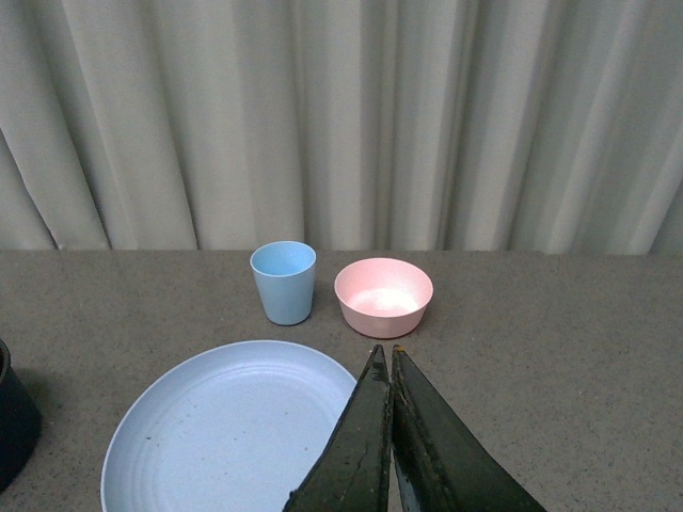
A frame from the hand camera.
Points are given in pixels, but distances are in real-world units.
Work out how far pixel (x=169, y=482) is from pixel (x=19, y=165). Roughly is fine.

Roughly 497 mm.

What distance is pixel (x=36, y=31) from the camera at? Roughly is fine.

That's 522 mm.

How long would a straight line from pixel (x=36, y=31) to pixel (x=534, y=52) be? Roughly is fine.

approx 619 mm

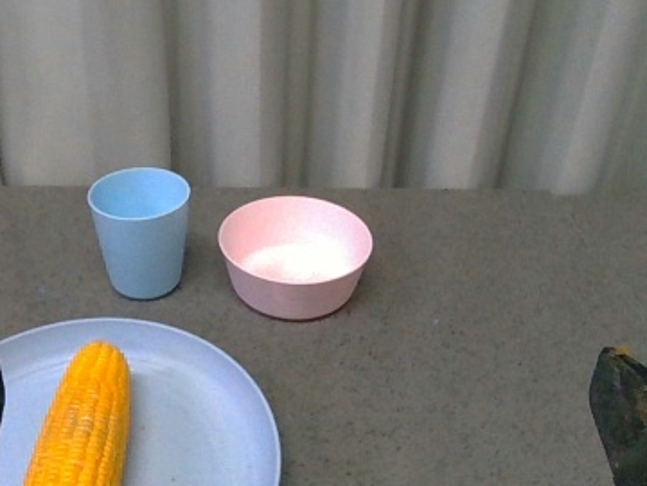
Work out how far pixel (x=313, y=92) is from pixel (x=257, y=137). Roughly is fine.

Roughly 73 mm.

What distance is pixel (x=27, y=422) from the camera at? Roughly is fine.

That's 430 mm.

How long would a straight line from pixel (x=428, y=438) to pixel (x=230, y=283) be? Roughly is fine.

approx 203 mm

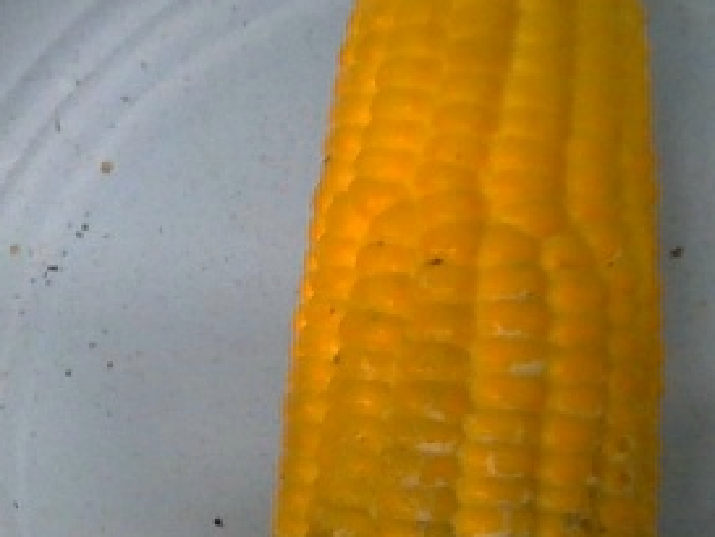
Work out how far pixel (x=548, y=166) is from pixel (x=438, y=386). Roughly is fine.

Roughly 27 mm.

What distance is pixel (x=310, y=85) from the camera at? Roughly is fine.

That's 163 mm.

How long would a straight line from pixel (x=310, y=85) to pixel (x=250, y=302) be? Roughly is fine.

approx 34 mm

